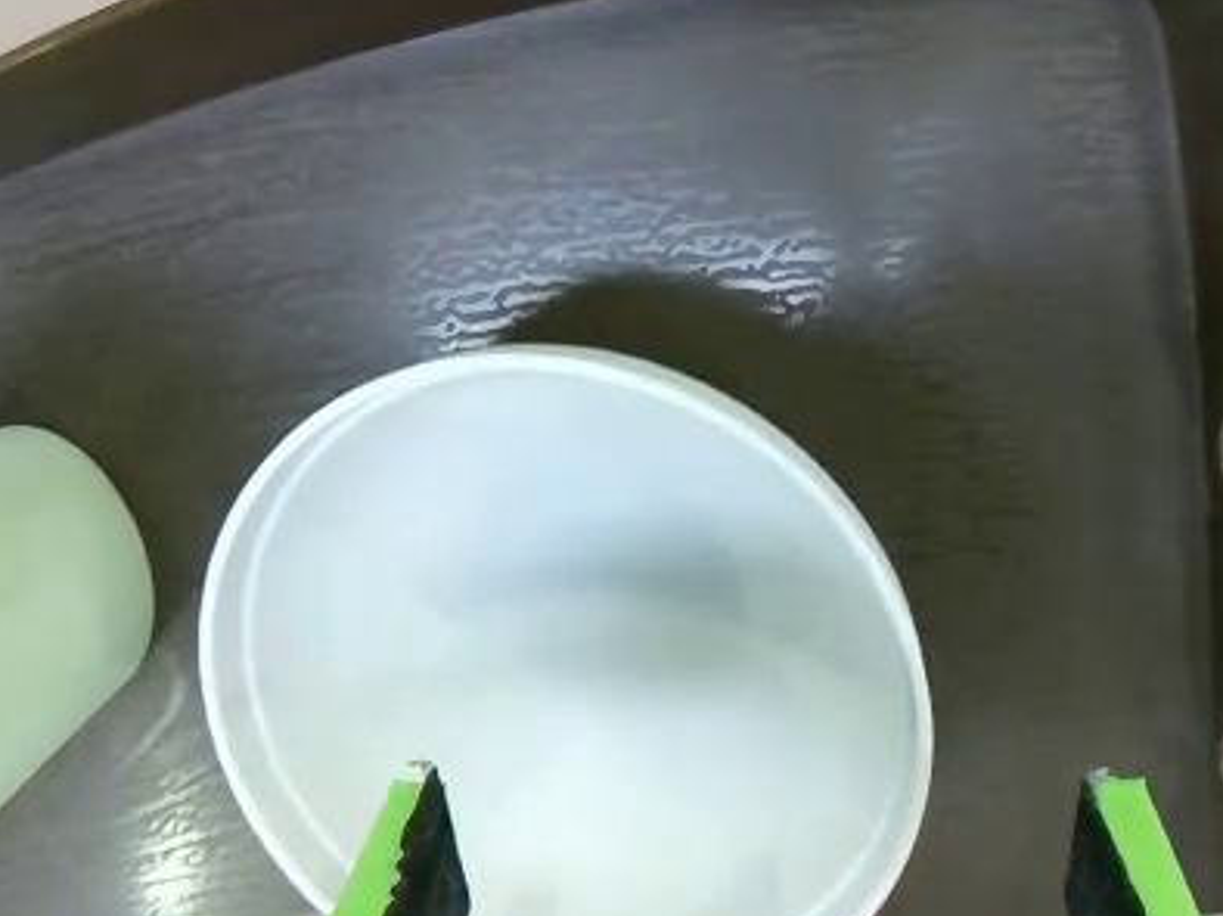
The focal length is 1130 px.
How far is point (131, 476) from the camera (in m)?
0.22
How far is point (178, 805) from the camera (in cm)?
24.3
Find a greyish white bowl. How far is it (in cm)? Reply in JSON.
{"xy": [566, 684], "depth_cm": 21.3}
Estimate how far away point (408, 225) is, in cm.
19.5
